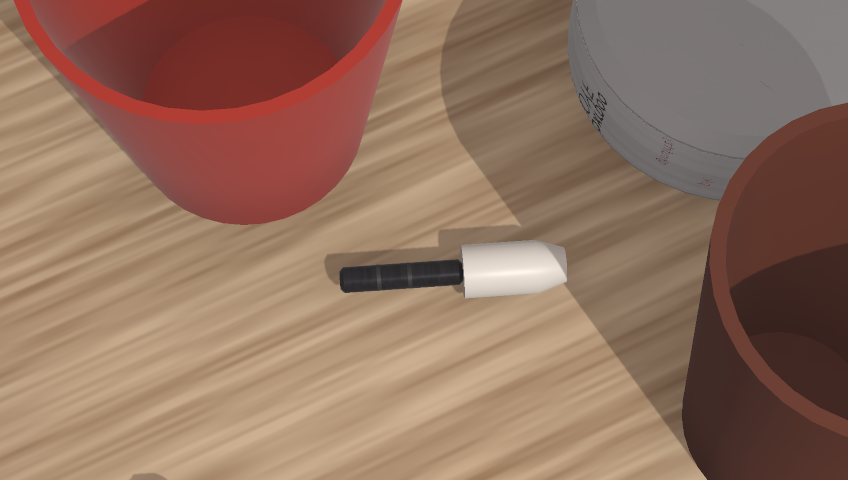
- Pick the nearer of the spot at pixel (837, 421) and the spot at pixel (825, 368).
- I'd say the spot at pixel (837, 421).
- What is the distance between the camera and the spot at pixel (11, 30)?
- Maybe 18.1 inches.
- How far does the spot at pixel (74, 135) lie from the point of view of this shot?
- The camera is 17.7 inches from the spot at pixel (74, 135).
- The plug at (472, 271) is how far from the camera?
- 16.6 inches.
